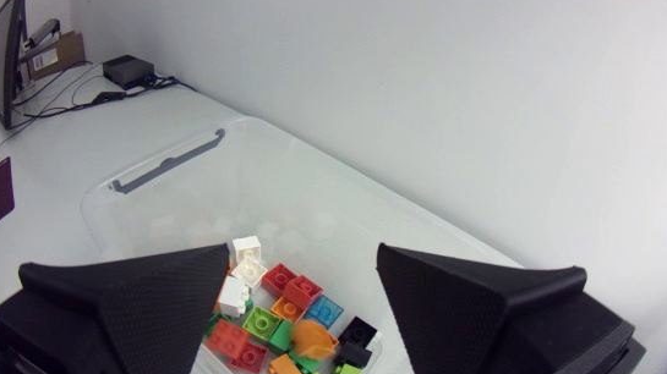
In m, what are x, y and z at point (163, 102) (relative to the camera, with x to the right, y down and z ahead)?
(-0.447, -0.226, 0.614)

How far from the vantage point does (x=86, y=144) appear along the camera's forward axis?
42.5cm

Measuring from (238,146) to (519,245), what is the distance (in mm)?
504

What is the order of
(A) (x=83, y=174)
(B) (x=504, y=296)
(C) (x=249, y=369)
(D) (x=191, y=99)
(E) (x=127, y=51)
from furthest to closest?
1. (E) (x=127, y=51)
2. (D) (x=191, y=99)
3. (A) (x=83, y=174)
4. (C) (x=249, y=369)
5. (B) (x=504, y=296)

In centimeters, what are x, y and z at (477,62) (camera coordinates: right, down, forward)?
(21.7, -17.9, 34.1)

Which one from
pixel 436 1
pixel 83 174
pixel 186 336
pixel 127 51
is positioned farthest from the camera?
pixel 127 51

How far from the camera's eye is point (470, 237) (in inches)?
18.23

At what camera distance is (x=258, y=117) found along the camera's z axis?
62.4cm

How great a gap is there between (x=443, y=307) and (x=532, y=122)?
0.404 metres

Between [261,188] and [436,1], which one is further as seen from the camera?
[436,1]

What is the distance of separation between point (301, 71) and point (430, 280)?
50.7 centimetres

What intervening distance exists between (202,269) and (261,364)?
8.27 inches

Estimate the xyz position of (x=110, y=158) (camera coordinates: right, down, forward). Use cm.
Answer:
(-43.4, -5.4, 41.6)

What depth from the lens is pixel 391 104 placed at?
451mm

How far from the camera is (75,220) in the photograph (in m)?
0.295

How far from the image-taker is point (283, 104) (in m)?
0.569

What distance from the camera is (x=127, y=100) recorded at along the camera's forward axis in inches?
23.30

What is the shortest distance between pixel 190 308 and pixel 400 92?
435 millimetres

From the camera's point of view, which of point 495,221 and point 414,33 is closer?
point 414,33

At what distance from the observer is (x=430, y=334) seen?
0.070 metres

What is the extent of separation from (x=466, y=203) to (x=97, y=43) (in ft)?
5.929

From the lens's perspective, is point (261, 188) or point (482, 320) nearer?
point (482, 320)

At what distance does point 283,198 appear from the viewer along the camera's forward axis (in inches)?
10.90
